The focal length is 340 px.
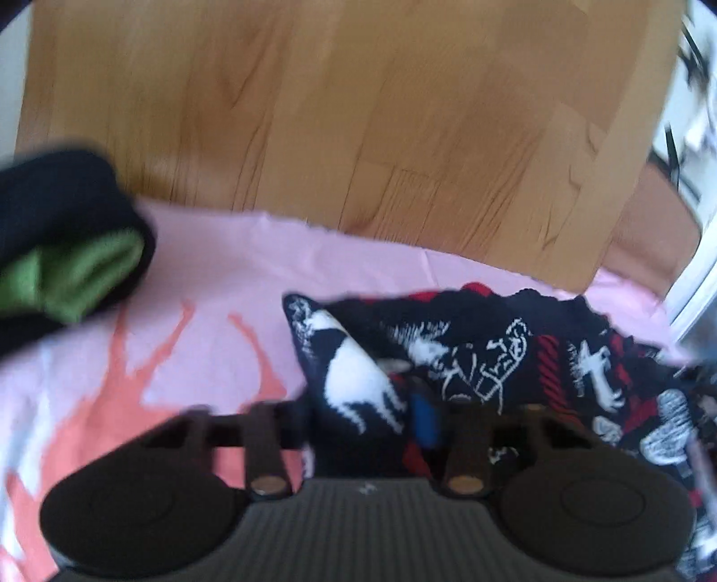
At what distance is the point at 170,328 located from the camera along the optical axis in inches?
6.67

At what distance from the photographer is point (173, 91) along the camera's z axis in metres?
0.22

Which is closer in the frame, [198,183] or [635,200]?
[198,183]

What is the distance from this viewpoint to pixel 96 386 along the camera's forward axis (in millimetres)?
123

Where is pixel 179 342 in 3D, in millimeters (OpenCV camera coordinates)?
(-105, 19, 165)

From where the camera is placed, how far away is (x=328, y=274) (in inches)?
10.36

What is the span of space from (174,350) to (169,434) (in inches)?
3.92

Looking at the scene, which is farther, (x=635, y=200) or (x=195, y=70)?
(x=635, y=200)

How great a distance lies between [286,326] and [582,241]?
0.41m

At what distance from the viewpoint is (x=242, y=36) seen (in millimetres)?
205

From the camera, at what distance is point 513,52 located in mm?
233

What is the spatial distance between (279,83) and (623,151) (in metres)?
0.42

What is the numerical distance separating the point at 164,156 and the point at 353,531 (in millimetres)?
352

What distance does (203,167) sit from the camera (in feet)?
0.93

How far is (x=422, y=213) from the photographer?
0.35 m

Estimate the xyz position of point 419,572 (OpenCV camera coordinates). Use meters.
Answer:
(0.008, 0.040, 0.039)

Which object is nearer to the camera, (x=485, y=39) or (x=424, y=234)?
(x=485, y=39)
